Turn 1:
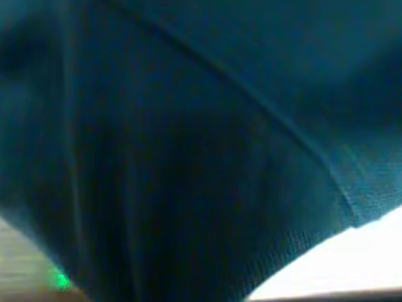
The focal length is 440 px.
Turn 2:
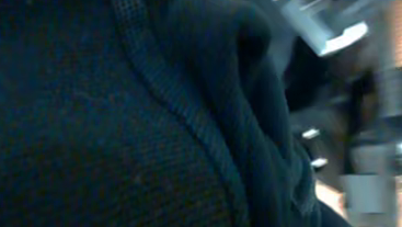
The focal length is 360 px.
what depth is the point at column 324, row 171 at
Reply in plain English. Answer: Relative to the camera, the point at column 324, row 171 sits at a depth of 19.2 centimeters.
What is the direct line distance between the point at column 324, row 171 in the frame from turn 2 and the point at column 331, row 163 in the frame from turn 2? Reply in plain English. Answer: A string stretched from the point at column 324, row 171 in the frame from turn 2 to the point at column 331, row 163 in the frame from turn 2 would measure 1.0 centimeters.
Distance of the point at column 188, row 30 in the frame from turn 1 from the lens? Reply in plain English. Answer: From the lens, the point at column 188, row 30 in the frame from turn 1 is about 17.0 centimeters away.
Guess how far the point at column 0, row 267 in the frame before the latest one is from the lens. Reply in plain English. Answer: The point at column 0, row 267 in the frame before the latest one sits 23.7 centimeters from the camera.
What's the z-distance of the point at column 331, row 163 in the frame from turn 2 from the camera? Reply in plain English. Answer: The point at column 331, row 163 in the frame from turn 2 lies at roughly 18.4 centimeters from the camera.
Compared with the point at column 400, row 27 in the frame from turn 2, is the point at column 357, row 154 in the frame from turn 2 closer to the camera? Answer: yes
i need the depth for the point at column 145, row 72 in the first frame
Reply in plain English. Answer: The point at column 145, row 72 in the first frame has a depth from the camera of 17.1 centimeters.
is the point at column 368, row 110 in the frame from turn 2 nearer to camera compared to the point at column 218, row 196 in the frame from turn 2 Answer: no
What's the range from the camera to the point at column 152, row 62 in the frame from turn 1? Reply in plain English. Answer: The point at column 152, row 62 in the frame from turn 1 is at a depth of 17.1 centimeters.
